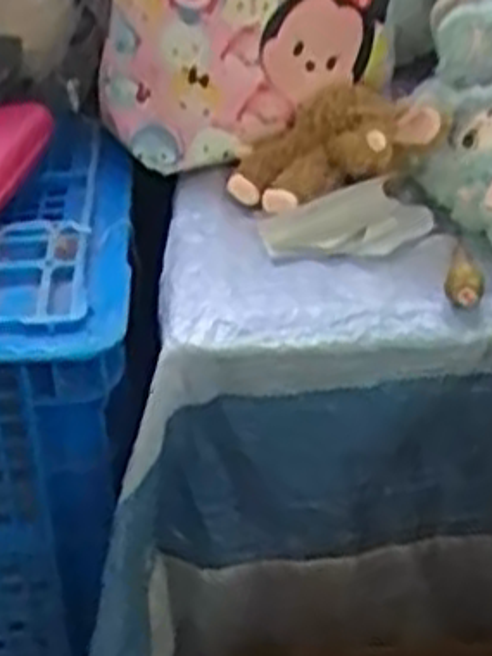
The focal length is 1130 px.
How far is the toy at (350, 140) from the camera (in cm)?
70.5
